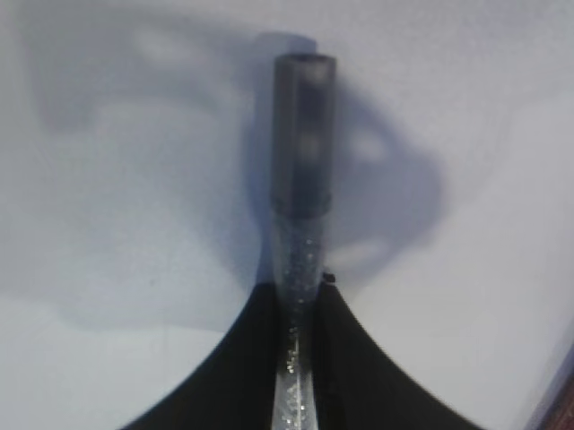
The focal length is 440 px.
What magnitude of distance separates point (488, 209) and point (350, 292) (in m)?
0.041

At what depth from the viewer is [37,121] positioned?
9.1cm

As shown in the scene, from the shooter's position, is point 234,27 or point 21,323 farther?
point 21,323

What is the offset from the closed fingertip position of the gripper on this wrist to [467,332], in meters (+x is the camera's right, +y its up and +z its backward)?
(0.050, -0.007, -0.009)

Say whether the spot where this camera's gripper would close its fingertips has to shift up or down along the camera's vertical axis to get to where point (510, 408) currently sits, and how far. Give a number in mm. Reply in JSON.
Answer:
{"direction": "down", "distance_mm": 37}

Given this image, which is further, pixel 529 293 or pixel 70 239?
pixel 529 293

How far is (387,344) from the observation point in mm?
128

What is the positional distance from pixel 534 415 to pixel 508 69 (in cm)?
12.0

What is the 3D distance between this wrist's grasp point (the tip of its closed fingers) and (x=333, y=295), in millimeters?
16

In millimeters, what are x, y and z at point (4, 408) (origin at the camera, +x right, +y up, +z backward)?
(-80, -59, -126)

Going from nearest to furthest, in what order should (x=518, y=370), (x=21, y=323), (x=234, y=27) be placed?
(x=234, y=27)
(x=21, y=323)
(x=518, y=370)

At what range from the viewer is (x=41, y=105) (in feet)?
0.295

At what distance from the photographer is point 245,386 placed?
0.073 metres

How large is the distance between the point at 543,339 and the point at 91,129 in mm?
136

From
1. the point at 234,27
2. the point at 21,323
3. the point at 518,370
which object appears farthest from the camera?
the point at 518,370

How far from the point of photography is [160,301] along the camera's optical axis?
11.4 cm

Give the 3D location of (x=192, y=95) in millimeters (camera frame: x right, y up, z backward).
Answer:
(-20, 22, -91)

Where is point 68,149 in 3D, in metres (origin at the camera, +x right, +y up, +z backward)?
(-0.046, 0.011, -0.094)

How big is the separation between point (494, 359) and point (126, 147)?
121 mm

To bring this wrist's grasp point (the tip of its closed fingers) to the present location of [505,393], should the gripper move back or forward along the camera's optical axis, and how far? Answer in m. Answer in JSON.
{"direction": "forward", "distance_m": 0.023}

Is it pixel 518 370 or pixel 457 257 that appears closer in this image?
pixel 457 257

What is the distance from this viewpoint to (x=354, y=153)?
10.1 centimetres

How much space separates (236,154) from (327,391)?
5.3 cm

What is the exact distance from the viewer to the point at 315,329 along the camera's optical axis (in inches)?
4.10

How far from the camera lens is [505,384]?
0.141 m

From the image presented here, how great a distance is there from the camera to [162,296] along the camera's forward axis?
113mm
